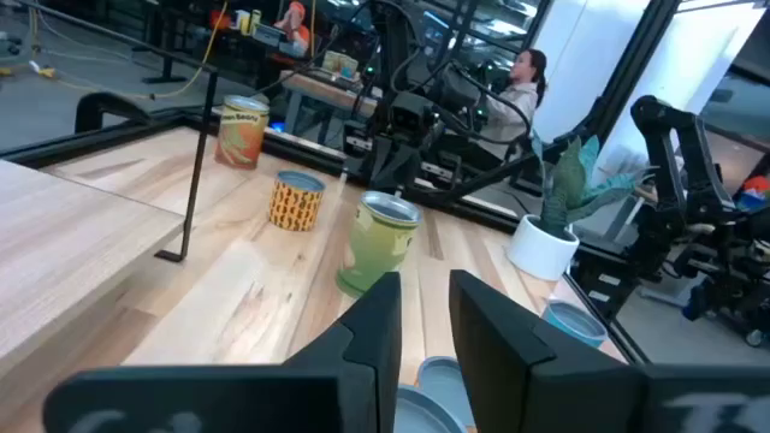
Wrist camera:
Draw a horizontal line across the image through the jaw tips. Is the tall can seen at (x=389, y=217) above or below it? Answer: above
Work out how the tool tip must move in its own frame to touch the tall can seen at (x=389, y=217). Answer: 1.0 cm left, then 7.0 cm down, then 25.9 cm forward
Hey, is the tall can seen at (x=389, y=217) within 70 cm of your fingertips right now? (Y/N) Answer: Y
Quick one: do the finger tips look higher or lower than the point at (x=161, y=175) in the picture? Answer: lower
